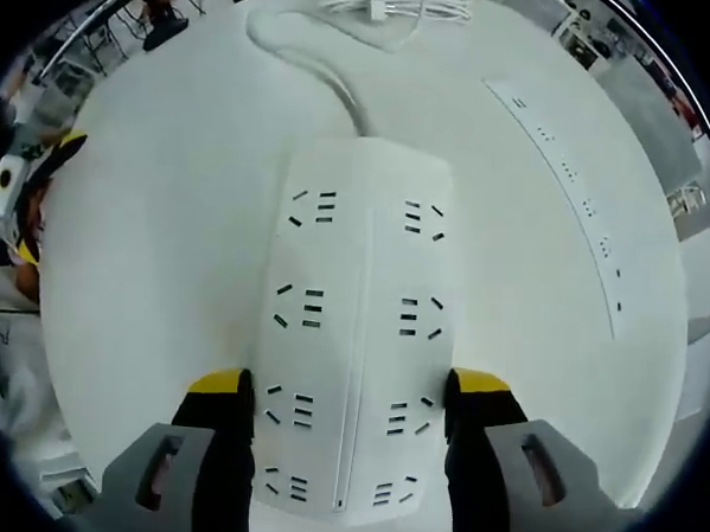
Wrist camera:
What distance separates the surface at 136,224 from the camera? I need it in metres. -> 0.128 metres
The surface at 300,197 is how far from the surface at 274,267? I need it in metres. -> 0.037 metres
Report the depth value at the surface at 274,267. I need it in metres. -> 0.111 metres
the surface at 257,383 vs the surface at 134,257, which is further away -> the surface at 134,257
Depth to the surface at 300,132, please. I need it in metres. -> 0.147 metres
